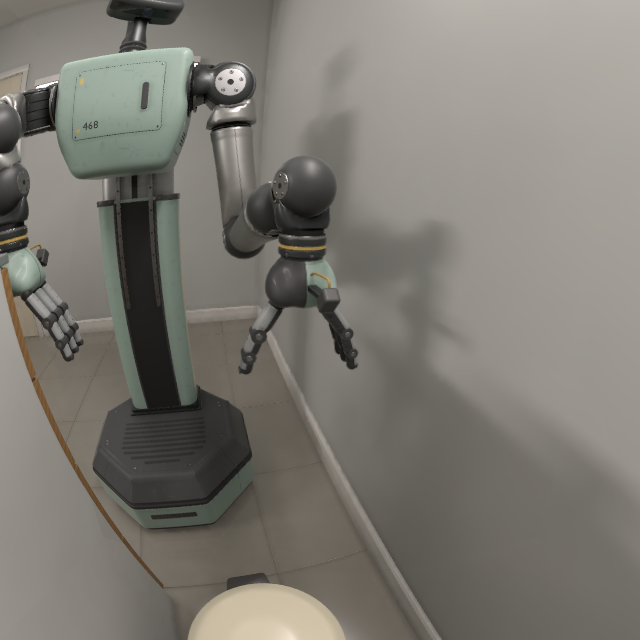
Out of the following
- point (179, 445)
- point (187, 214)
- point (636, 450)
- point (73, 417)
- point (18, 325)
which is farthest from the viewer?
point (187, 214)

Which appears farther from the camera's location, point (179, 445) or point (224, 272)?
point (224, 272)

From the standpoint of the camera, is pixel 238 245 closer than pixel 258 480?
Yes

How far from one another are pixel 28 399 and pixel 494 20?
0.785m

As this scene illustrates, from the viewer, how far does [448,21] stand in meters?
0.335

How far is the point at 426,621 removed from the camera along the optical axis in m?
0.495

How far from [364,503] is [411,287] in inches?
25.77

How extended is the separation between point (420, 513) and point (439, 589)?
0.195 m

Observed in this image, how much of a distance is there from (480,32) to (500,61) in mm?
72

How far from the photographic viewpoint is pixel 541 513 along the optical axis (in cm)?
29.6

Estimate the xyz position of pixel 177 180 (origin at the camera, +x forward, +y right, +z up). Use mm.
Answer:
(1814, -927, 908)

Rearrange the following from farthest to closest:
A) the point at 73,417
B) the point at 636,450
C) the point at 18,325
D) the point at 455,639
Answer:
the point at 73,417 → the point at 455,639 → the point at 18,325 → the point at 636,450

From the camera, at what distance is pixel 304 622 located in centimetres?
33.7

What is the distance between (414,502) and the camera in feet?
1.931

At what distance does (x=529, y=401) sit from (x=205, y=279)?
213.2 cm

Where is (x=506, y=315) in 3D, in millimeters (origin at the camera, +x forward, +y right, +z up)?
(369, 242, 6)

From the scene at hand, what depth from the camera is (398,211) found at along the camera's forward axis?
582mm

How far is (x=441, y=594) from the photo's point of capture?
1.549 feet

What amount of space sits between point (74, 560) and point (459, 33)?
3.091 feet

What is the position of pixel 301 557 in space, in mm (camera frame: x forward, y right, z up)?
(763, -54, -697)

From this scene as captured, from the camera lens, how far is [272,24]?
1495 mm

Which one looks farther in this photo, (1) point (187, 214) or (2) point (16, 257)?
(1) point (187, 214)

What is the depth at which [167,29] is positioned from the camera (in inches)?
52.25
